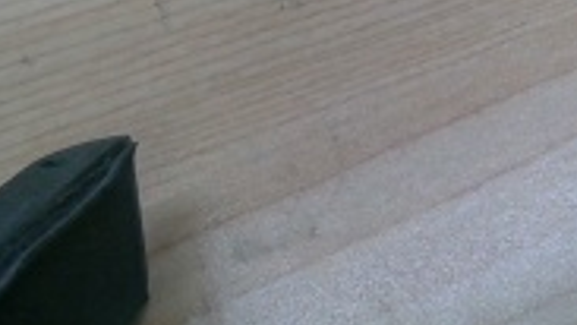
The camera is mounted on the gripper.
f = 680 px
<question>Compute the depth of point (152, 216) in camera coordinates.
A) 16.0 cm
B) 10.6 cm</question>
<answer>B</answer>
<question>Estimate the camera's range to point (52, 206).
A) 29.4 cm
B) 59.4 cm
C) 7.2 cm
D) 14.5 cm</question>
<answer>C</answer>
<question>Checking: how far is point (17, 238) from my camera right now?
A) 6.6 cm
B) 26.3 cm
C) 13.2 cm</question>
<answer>A</answer>
